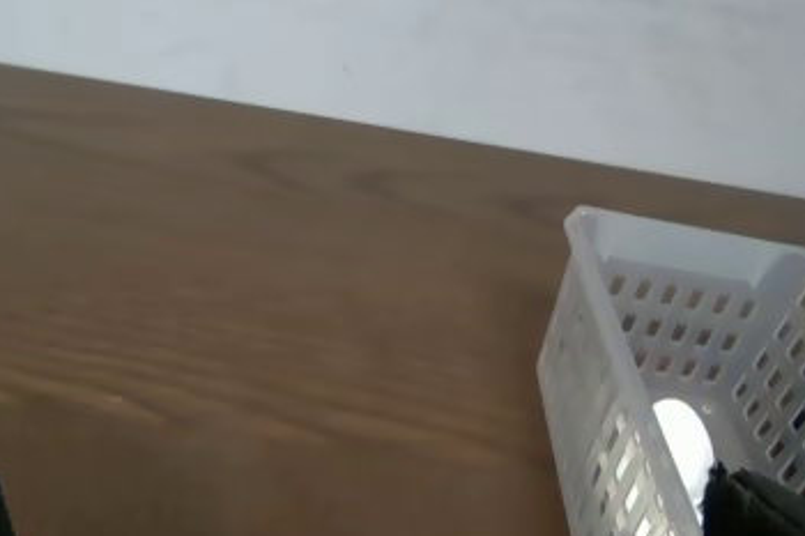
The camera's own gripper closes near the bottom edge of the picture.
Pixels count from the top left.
(1) fingertips to the white perforated plastic tray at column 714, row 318, forward component along the approach axis only, in cm?
Solution: 24.7
(2) Left or right: which way must the jaws travel to line up with the white perforated plastic tray?
Solution: right
